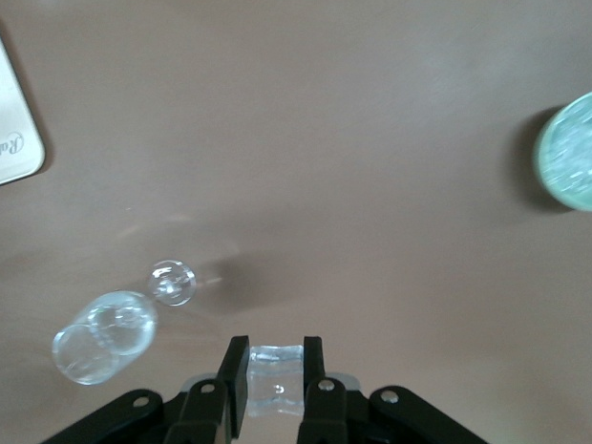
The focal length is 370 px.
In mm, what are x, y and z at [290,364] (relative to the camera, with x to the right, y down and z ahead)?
(-2, 60, 156)

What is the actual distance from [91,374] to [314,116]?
0.385 meters

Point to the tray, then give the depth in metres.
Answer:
[12,134], 0.516 metres

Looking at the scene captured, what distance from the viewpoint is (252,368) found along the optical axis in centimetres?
15.6

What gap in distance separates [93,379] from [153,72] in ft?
1.230

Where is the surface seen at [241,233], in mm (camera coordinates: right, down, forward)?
(-76, 16, 517)

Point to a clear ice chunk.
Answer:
(276, 378)

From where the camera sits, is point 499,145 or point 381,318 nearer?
point 499,145

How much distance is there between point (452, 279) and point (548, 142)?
0.674 feet

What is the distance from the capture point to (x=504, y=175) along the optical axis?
0.470 m

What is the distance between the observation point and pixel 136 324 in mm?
404

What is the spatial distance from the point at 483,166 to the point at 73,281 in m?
0.604

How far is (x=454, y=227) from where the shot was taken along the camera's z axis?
0.489 metres

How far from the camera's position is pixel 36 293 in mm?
563

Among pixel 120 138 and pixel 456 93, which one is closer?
pixel 456 93

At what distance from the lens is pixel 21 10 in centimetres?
48.7

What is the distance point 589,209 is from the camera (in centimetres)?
42.9

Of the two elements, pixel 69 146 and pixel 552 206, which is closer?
pixel 552 206

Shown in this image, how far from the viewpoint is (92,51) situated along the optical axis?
489 millimetres

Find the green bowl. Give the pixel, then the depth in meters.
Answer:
(575, 153), 0.435 meters
